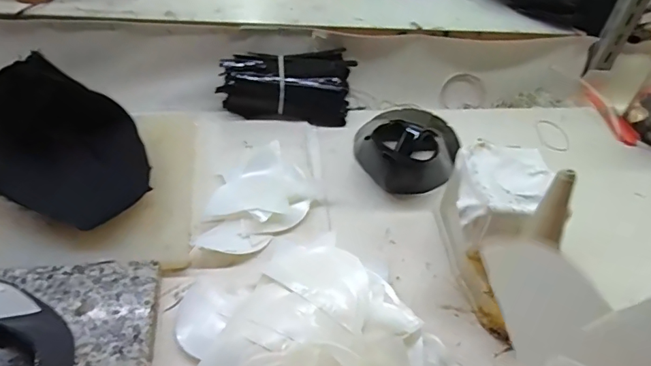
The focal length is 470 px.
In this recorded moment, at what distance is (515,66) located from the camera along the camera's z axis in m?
0.901

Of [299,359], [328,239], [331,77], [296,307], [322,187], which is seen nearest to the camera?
[299,359]

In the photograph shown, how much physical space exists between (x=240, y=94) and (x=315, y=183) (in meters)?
0.218

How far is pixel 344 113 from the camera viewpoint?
0.807 meters

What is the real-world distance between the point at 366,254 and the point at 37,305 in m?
0.359

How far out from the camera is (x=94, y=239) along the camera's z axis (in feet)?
1.753

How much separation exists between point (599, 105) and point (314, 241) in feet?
2.100

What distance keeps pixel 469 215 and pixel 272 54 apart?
18.99 inches

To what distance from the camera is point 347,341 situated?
465 mm

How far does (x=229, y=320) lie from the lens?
50.0 centimetres

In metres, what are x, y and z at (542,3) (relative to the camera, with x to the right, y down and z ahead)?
(0.409, -0.339, 0.888)

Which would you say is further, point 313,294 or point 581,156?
point 581,156

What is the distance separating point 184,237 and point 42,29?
0.494m

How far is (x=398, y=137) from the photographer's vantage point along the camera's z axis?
0.746 metres

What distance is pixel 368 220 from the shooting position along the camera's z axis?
25.07 inches

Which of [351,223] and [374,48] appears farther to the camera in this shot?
[374,48]

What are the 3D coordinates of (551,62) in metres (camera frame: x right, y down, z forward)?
(0.437, -0.232, 0.907)

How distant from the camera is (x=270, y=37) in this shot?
82.7 centimetres

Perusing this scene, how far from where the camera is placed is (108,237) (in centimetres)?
54.0

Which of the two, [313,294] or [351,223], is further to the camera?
[351,223]

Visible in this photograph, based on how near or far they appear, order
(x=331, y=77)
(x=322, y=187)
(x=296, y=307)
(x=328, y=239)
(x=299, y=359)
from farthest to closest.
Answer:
(x=331, y=77) > (x=322, y=187) > (x=328, y=239) > (x=296, y=307) > (x=299, y=359)

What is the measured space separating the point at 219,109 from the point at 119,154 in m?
0.212

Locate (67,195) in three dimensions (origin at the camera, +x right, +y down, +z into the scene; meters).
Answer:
(-0.347, 0.017, 0.631)
